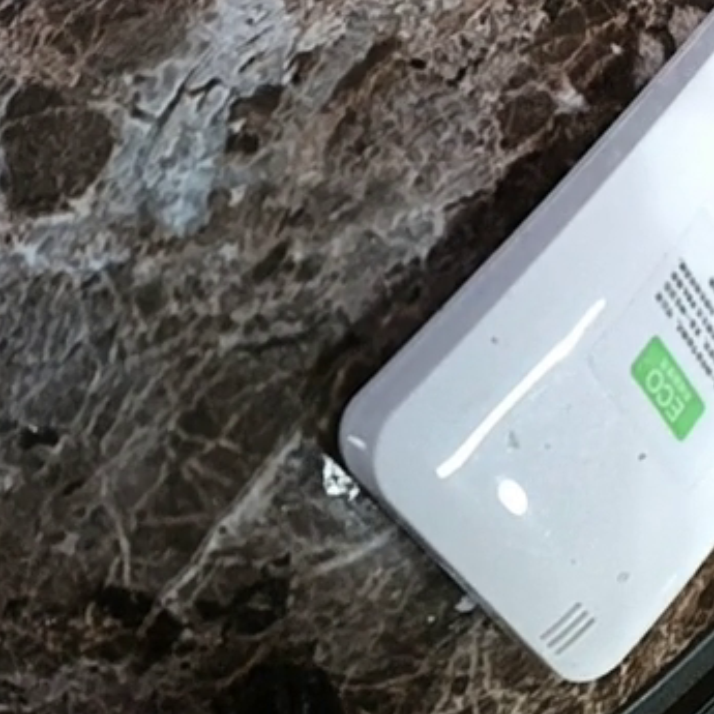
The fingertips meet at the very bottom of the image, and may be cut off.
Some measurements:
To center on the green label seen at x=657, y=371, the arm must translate right.
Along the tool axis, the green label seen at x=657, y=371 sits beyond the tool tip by 0.012 meters.
